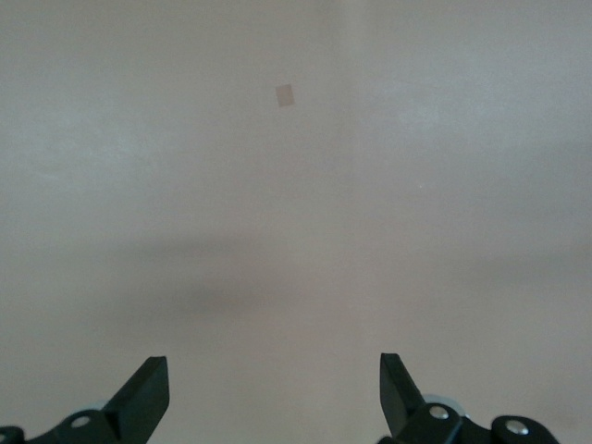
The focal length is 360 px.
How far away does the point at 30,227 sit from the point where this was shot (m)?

0.578 m

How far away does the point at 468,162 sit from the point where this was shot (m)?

0.534 m

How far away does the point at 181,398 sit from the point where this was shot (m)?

0.620 m

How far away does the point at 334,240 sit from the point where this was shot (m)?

0.563 m

